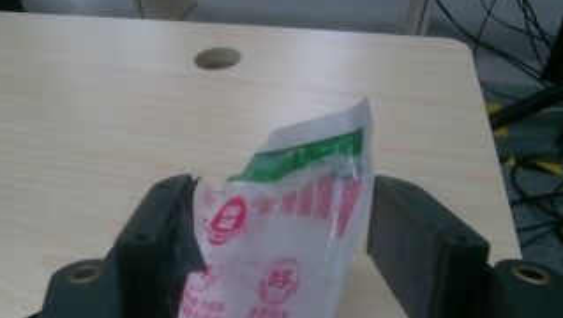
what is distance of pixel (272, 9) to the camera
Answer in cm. 211.0 cm.
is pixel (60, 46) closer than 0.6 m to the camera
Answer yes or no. Yes.
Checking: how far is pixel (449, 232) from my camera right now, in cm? 7.4 cm.
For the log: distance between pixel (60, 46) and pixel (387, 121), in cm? 37.8 cm.
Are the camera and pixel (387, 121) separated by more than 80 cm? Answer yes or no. No.
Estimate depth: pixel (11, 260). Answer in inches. 8.8 in.
